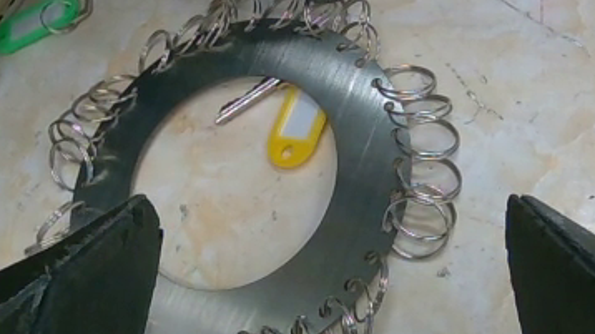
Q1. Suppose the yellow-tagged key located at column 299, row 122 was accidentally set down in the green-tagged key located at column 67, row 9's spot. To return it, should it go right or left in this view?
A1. Right.

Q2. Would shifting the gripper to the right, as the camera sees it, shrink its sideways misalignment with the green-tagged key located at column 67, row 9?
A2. No.

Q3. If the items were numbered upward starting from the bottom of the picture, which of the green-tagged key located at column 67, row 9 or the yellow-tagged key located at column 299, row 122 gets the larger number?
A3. The green-tagged key.

